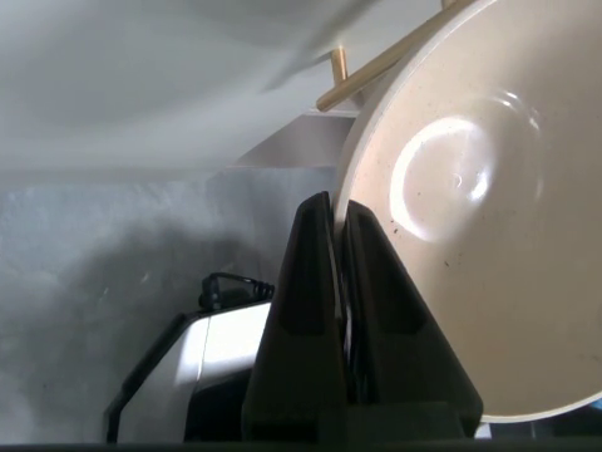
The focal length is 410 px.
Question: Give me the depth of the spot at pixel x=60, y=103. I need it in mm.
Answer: 270 millimetres

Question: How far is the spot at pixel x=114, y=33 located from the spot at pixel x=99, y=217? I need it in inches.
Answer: 22.5 inches

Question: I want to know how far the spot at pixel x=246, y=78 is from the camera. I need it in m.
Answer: 0.275 metres

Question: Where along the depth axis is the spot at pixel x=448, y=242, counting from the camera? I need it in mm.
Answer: 179 millimetres

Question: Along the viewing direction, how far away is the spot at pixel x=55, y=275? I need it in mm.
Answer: 673 millimetres

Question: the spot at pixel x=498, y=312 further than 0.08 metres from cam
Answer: Yep

